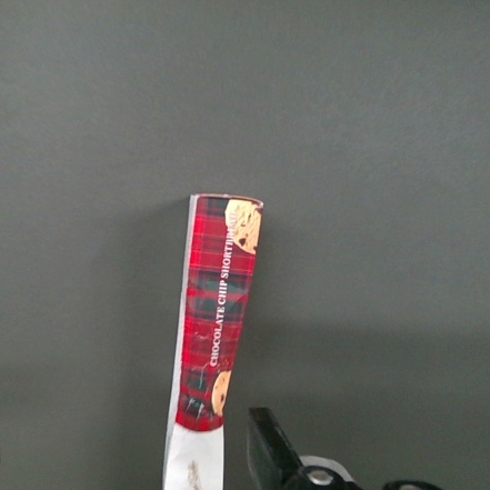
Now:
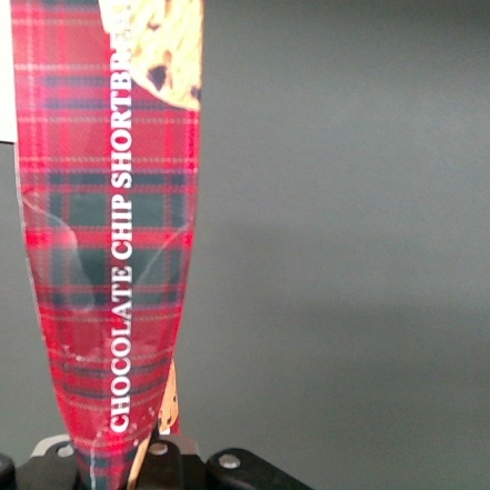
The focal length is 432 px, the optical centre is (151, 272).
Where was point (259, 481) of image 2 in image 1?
on the gripper
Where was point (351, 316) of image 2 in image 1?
[403, 355]
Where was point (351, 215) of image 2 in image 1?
[404, 200]
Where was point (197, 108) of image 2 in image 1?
moved
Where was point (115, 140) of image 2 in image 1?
moved
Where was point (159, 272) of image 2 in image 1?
moved
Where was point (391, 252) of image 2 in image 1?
[464, 258]
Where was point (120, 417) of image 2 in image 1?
moved
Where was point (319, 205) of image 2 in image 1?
[355, 184]
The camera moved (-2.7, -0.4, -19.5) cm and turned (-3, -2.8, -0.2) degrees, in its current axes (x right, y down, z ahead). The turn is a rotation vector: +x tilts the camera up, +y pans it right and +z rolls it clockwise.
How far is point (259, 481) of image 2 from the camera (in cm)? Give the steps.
In image 1: it moves with the camera, so can't triangulate
Estimated depth ≈ 10.0 cm
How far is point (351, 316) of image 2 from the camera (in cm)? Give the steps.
In image 1: (403, 355)
Lens distortion: small
With the camera's turn undone = (403, 355) rotated by (3, 2.8, 0.2) degrees = (429, 335)
Disparity in x = 429 - 351 = 78 px
Pixels from centre = 429 - 151 = 278 px
Depth = (focal length · move right - pixels from centre · move ahead) / disparity = (432 · (-2.7) - 278 · (-19.5)) / 78 = (-1166.4 - (-5421)) / 78 = 4254.6 / 78 = 54.5 cm
